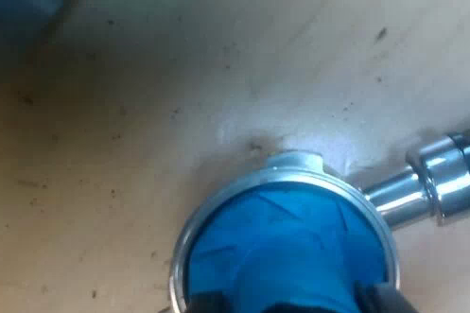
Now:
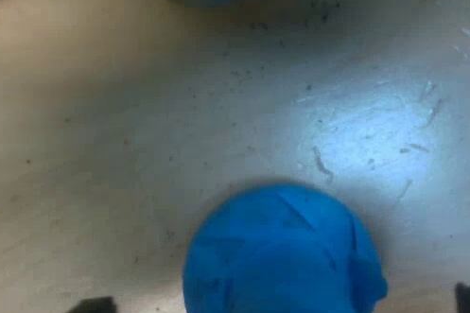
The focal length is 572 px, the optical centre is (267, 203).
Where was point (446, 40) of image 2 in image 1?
out of view
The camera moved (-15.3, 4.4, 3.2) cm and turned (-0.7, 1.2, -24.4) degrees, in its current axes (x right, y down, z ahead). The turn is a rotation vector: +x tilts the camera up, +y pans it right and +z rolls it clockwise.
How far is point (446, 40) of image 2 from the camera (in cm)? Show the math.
Match in image 1: out of view, so can't triangulate
Depth by eye ~ 14.4 cm
